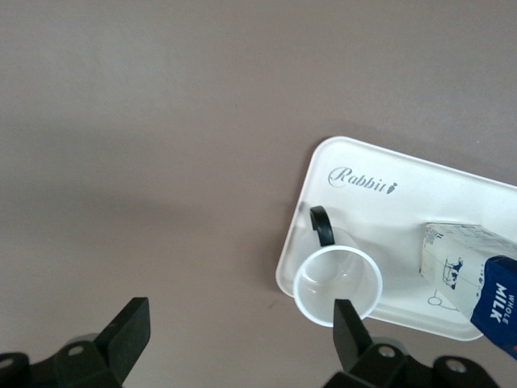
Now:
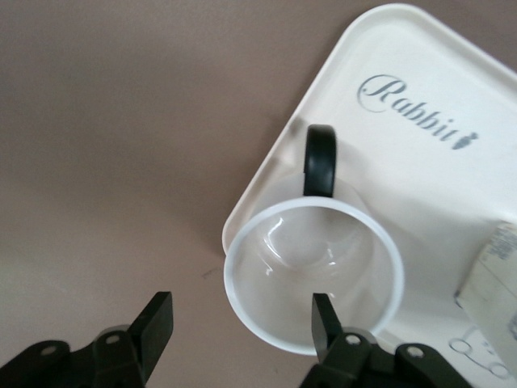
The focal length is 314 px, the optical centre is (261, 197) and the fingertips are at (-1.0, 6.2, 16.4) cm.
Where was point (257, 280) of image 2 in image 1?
[309, 298]
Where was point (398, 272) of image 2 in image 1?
[378, 274]
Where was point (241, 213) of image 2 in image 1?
[284, 263]
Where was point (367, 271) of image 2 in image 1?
[364, 274]
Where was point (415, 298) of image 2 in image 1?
[398, 280]
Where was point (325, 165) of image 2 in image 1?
[326, 229]
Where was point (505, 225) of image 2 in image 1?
[428, 224]
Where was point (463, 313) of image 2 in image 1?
[426, 280]
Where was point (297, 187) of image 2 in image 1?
[315, 243]
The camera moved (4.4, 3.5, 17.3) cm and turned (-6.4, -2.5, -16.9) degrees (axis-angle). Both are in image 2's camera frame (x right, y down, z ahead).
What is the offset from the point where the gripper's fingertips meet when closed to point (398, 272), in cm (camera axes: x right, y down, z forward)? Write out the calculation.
In image 1: (378, 274)
Lens distortion: small
Without the rotation = (378, 274) rotated by (6.4, 2.5, 16.9) degrees = (368, 271)
Disparity in x = 368 − 398 = -30 px
Pixels from centre = 368 − 261 = 107 px
Depth = (focal length × move right − pixels from centre × move ahead) ÷ disparity = (314 × 4.4 − 107 × 17.3) ÷ (-30) = (1381.6 − 1851.1) ÷ (-30) = -469.5 ÷ (-30) = 15.7 cm
Right of the camera = (x − centre x) × depth ÷ focal length = (398 − 261) × 15.7 ÷ 314 = 6.9 cm
Down from the camera = (y − centre y) × depth ÷ focal length = (272 − 197) × 15.7 ÷ 314 = 3.8 cm
From the fingertips = (right, down, depth) − fingertips = (6.9, 3.8, 15.7) − (-1.0, 6.2, 16.4) = (7.9, -2.4, -0.7) cm
Between the fingers? no
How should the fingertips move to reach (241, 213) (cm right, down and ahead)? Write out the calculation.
In image 1: (284, 263)
Lens distortion: small
Without the rotation = (284, 263) rotated by (6.4, 2.5, 16.9) degrees = (282, 233)
Disparity in x = 282 − 241 = 41 px
Pixels from centre = 282 − 261 = 21 px
Depth = (focal length × move right − pixels from centre × move ahead) ÷ disparity = (314 × 4.4 − 21 × 17.3) ÷ 41 = (1381.6 − 363.3) ÷ 41 = 1018.3 ÷ 41 = 24.8 cm
Right of the camera = (x − centre x) × depth ÷ focal length = (241 − 261) × 24.8 ÷ 314 = -1.6 cm
Down from the camera = (y − centre y) × depth ÷ focal length = (213 − 197) × 24.8 ÷ 314 = 1.3 cm
From the fingertips = (right, down, depth) − fingertips = (-1.6, 1.3, 24.8) − (-1.0, 6.2, 16.4) = (-0.6, -4.9, 8.4) cm
Between the fingers? no
